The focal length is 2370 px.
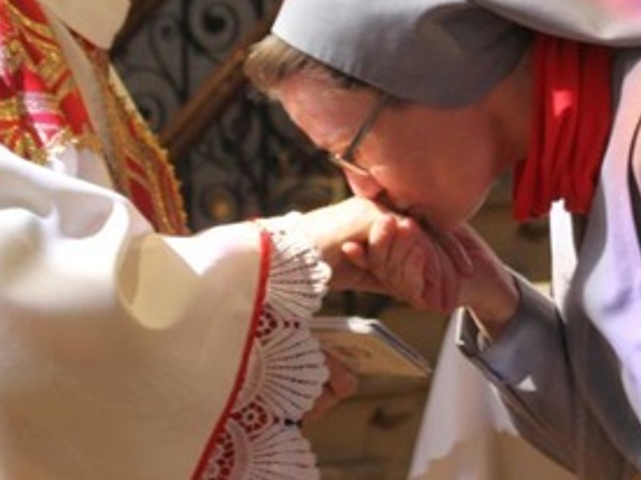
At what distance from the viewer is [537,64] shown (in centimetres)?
221

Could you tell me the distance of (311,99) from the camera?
226 cm

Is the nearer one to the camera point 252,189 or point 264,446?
point 264,446

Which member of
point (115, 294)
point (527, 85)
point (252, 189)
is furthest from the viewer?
point (252, 189)

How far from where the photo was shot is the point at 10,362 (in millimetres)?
2769

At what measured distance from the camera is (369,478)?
239 inches

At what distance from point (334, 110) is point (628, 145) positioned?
31 cm

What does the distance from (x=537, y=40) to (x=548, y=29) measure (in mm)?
85

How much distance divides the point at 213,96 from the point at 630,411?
4.16m

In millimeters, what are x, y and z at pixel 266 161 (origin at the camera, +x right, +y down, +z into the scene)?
(-145, -213, 6491)

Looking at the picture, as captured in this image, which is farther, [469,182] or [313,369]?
[313,369]

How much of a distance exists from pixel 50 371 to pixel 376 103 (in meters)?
0.70

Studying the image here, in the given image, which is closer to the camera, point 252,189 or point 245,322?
point 245,322

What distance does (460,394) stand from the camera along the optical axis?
4213mm

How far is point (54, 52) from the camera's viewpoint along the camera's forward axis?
308cm

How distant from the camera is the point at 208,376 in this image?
111 inches

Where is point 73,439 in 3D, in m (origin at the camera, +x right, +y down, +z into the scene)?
(-0.29, 0.23, 2.81)

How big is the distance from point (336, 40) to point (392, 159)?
148 mm

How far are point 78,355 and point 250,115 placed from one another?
156 inches

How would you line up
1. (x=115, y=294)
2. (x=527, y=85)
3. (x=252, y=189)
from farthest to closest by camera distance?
(x=252, y=189) > (x=115, y=294) > (x=527, y=85)

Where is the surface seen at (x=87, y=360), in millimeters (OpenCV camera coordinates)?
(-268, 138, 2770)

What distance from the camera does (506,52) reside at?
87.1 inches

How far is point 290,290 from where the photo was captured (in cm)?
284
